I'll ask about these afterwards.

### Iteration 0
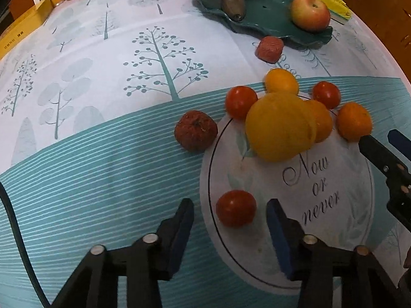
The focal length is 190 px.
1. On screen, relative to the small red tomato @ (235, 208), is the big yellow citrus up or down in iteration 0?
up
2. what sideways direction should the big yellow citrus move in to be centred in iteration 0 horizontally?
left

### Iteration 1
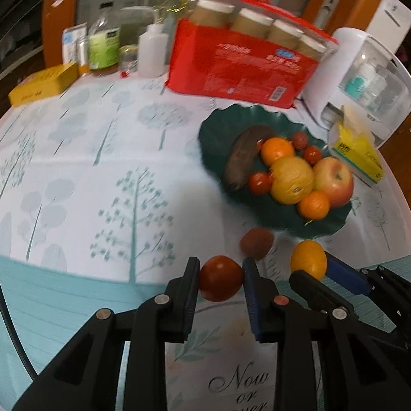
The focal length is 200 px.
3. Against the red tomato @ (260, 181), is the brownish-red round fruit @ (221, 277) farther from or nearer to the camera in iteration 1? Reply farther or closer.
closer
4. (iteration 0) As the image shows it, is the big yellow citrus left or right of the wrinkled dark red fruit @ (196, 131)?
right
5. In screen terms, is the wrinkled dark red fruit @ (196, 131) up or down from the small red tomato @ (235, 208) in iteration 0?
up
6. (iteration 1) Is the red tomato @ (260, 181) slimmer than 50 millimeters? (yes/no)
yes
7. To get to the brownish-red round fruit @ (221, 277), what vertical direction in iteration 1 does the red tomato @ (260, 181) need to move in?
down
